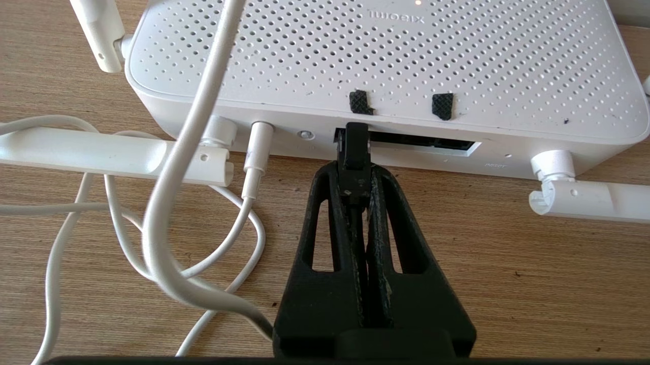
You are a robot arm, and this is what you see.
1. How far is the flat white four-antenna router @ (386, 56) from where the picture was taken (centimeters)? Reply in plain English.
The estimated depth of the flat white four-antenna router @ (386, 56) from the camera is 12.3 cm.
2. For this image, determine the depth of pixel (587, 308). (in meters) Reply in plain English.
From the viewpoint of this photo, pixel (587, 308) is 0.128 m away.
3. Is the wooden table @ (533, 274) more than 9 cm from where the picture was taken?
yep
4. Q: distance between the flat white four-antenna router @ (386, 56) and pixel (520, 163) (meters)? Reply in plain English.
Taking depth into account, the flat white four-antenna router @ (386, 56) and pixel (520, 163) are 0.071 m apart.
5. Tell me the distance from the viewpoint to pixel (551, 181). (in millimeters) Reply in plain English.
The depth of pixel (551, 181) is 119 mm.
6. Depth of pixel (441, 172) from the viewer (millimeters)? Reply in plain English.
Pixel (441, 172) appears at a camera distance of 150 mm.
